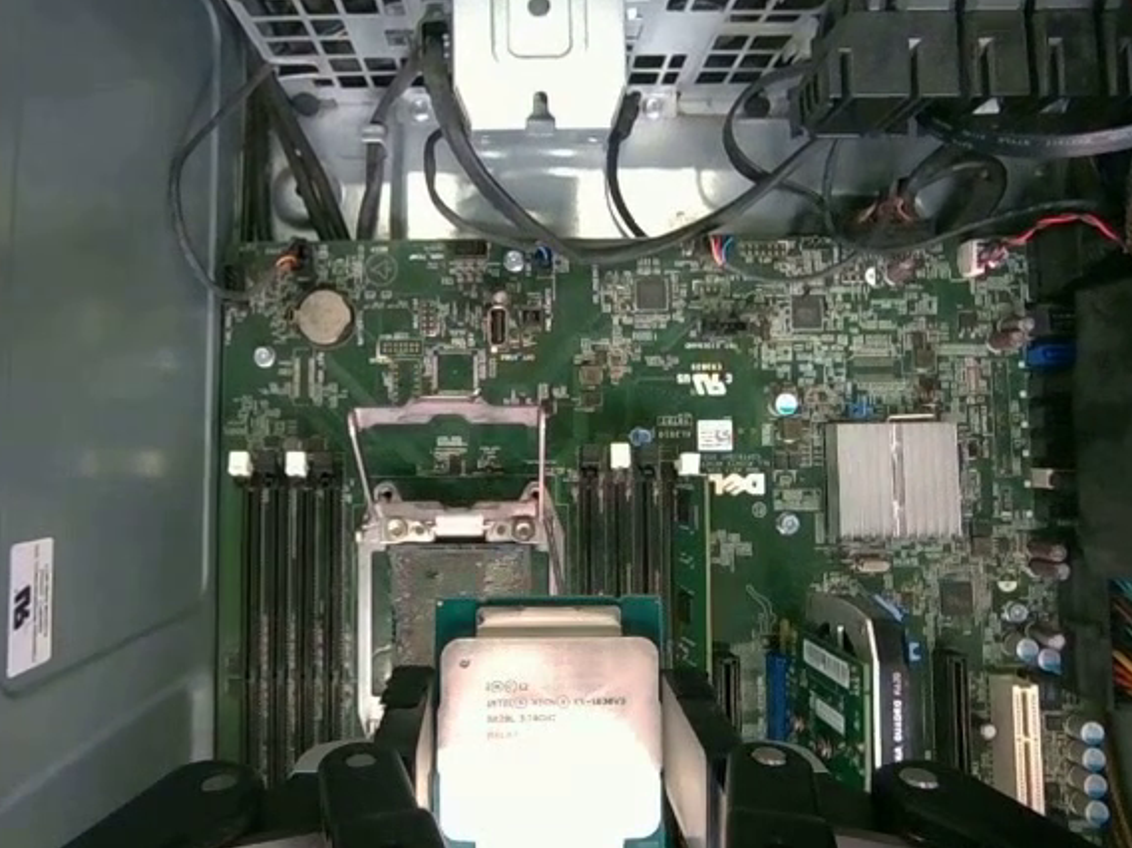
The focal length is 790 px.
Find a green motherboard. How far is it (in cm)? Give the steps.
Location: (687, 383)
Opposite edges: (219, 504), (1033, 518)
Size in the image = √((1033 - 219)² + (518 - 504)²) = 814 px
Physical size ≈ 30.1 cm
Distance from the camera = focal length · physical size / size in the image = 790 · 30.1 / 814 = 29.2 cm
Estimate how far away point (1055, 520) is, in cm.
28.6
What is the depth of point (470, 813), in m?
0.150
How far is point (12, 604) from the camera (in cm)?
17.8
